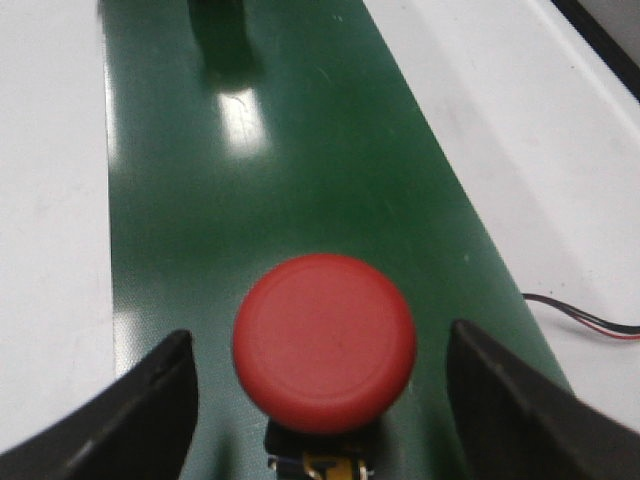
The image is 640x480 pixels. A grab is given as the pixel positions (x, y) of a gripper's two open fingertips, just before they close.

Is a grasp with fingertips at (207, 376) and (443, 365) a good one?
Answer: Yes

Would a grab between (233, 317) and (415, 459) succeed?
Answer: Yes

